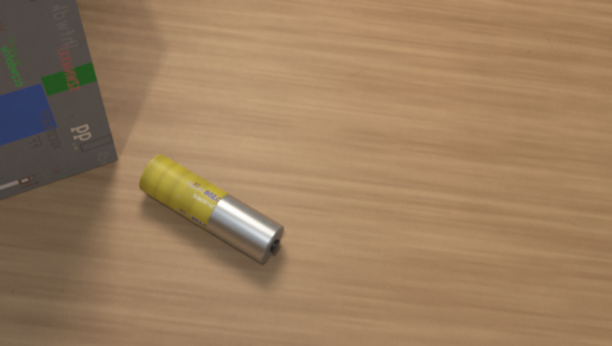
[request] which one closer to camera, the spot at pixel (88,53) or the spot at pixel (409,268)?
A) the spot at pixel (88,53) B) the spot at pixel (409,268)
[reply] A) the spot at pixel (88,53)
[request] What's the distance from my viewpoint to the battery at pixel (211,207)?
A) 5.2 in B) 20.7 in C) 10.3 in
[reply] C) 10.3 in
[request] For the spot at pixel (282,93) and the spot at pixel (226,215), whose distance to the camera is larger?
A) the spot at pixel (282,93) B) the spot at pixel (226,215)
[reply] A) the spot at pixel (282,93)
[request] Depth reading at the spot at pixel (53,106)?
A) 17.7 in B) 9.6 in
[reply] B) 9.6 in
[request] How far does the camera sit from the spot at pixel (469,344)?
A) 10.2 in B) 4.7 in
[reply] A) 10.2 in
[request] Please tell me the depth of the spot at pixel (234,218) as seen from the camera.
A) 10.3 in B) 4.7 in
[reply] A) 10.3 in
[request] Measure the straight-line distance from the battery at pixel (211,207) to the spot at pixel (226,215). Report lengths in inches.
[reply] 0.2 in
